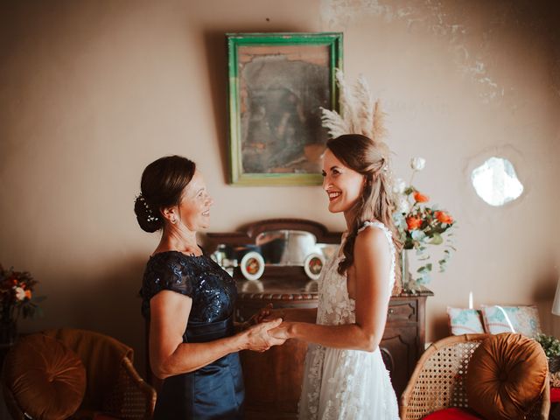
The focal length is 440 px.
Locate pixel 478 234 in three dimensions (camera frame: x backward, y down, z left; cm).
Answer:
(-322, 18, -145)

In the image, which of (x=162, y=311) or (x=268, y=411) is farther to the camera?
(x=268, y=411)

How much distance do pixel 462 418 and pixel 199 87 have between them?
2.67 m

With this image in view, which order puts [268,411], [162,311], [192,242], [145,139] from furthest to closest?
1. [145,139]
2. [268,411]
3. [192,242]
4. [162,311]

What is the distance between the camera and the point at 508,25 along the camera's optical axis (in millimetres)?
3154

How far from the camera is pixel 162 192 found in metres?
1.60

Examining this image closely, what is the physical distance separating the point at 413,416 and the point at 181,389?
1.44m

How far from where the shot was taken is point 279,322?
1740mm

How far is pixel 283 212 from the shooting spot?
325 centimetres

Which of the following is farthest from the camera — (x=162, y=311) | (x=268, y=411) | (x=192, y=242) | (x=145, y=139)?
(x=145, y=139)

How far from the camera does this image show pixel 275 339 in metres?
1.69

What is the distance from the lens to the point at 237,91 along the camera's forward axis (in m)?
3.11

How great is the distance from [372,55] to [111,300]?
2.63 metres

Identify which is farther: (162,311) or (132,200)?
(132,200)

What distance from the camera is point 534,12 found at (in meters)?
3.15

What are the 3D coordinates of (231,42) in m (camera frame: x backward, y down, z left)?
(-3.08, -1.17, 0.34)

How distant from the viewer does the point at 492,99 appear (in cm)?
318

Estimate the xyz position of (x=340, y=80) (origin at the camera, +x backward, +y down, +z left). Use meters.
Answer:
(-2.97, -0.87, -0.41)

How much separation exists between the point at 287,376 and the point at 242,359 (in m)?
0.29

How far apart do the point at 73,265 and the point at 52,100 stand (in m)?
1.23

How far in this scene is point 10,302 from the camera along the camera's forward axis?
2.87 m

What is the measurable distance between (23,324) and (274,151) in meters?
2.29

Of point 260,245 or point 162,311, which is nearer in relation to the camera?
point 162,311
